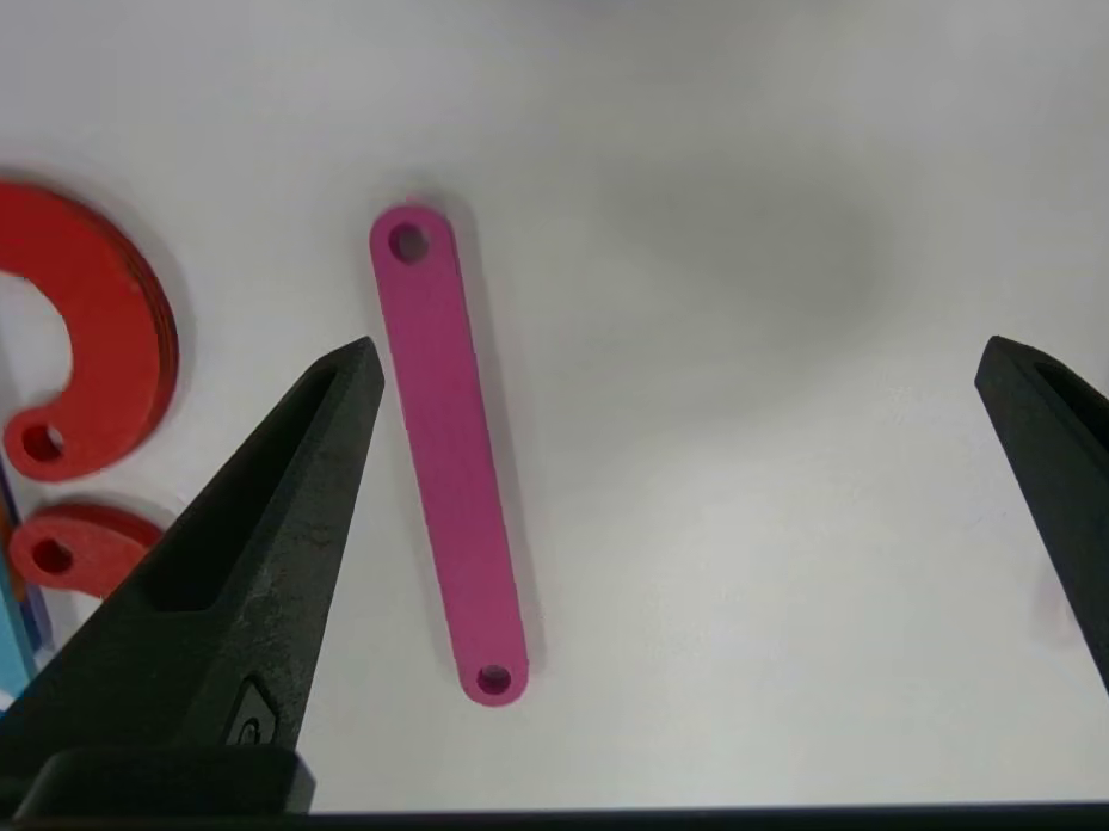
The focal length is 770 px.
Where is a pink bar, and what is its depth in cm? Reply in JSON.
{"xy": [414, 259], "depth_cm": 17.8}
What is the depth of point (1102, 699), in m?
0.213
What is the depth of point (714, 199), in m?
0.178
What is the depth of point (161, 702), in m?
0.064
